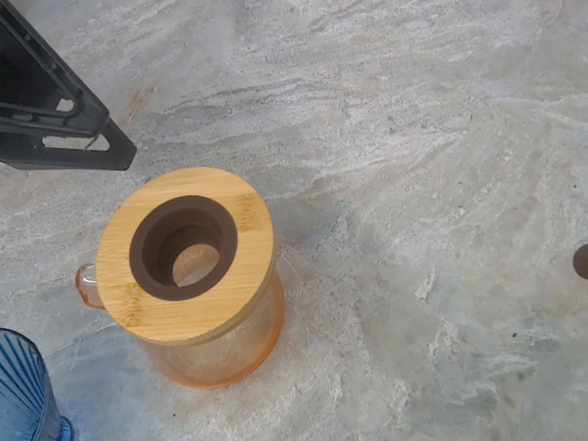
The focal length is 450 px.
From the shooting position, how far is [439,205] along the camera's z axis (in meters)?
0.35

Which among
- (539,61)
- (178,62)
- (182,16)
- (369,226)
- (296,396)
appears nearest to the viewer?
(296,396)

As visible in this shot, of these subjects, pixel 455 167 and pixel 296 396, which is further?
pixel 455 167

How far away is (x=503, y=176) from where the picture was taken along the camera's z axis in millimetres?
356

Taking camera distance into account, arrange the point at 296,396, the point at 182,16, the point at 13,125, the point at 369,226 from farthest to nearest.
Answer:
1. the point at 182,16
2. the point at 369,226
3. the point at 296,396
4. the point at 13,125

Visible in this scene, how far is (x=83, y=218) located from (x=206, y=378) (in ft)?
0.61

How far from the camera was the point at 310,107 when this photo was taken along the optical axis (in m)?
0.42

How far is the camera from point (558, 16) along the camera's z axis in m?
0.44

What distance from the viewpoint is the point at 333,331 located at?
0.31 m

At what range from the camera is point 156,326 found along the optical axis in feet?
0.71

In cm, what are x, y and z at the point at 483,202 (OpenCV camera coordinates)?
(14.2, -1.1, 34.6)

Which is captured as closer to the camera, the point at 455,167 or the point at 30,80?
the point at 30,80

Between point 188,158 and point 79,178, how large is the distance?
102 millimetres

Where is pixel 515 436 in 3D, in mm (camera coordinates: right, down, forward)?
(134, 123, 259)

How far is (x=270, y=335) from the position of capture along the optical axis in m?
0.29

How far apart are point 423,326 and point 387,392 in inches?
1.97

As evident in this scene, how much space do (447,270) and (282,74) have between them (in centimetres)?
23.8

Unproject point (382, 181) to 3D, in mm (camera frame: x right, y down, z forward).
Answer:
(70, -27, 367)

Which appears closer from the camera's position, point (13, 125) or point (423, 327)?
point (13, 125)

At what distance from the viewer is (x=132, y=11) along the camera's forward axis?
529 millimetres

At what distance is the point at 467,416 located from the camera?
0.27m

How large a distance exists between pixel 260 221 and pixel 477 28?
0.32m

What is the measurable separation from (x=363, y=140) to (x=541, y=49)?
0.582ft
